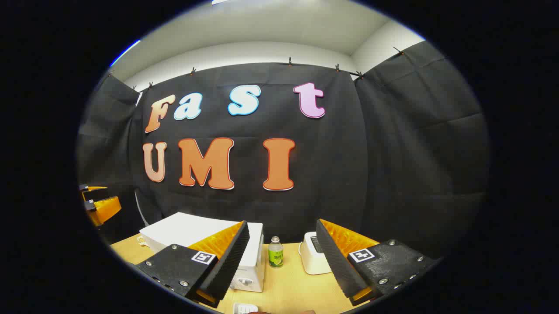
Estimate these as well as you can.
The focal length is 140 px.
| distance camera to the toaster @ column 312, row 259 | 331 millimeters. |
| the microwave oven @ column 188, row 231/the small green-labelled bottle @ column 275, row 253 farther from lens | The small green-labelled bottle. |
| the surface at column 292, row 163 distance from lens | 696 millimeters. |
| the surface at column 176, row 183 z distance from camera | 636 millimeters. |
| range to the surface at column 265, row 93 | 712 millimeters. |
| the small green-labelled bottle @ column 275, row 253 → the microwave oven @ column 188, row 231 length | 326 millimeters. |
